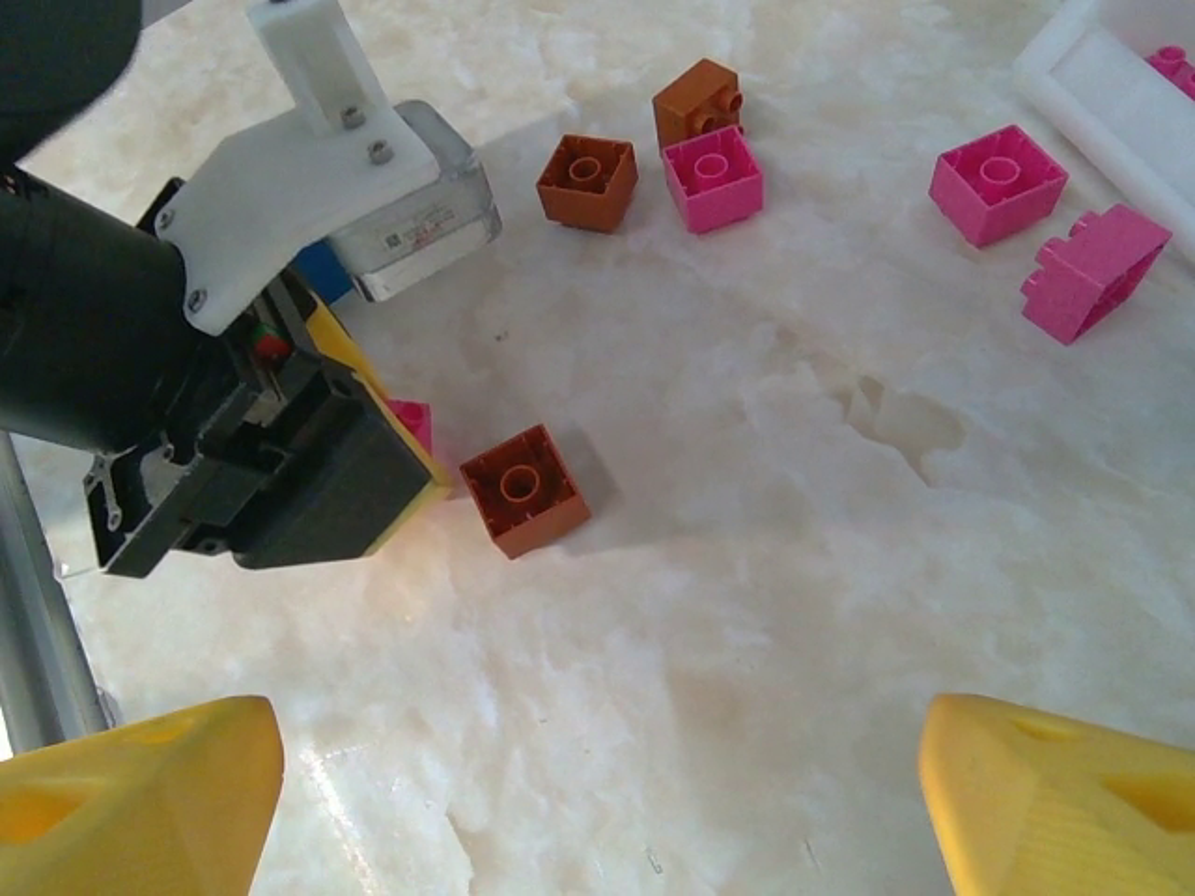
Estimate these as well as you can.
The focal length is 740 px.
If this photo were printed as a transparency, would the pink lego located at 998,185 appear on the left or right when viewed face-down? left
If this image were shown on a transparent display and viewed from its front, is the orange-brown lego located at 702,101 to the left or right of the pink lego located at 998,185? left
